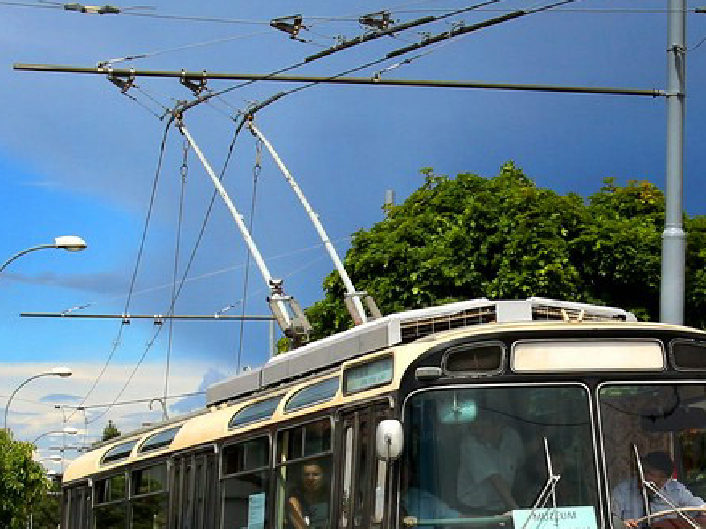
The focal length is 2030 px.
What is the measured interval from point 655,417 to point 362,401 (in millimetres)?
1769

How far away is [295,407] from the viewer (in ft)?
44.7

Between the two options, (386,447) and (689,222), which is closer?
(386,447)

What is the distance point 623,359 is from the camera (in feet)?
40.1

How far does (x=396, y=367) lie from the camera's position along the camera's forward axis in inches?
472

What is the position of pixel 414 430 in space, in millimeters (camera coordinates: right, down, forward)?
(357, 966, 11791)

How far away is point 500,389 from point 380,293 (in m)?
14.6

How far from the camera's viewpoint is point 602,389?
1207 cm

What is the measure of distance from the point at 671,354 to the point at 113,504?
716 centimetres

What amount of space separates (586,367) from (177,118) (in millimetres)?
10244

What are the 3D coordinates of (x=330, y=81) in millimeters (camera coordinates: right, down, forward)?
(-205, -1656, 18565)

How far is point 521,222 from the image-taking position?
86.2 ft

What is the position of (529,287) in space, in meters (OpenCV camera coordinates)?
(2.23, 0.29, 25.66)

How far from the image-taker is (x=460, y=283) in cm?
2606

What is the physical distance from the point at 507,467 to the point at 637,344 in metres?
1.20

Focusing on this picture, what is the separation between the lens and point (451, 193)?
88.6 ft

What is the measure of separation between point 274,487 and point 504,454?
2511 mm

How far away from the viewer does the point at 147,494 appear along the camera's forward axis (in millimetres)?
16910

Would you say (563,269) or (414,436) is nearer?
(414,436)

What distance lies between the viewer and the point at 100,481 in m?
18.6
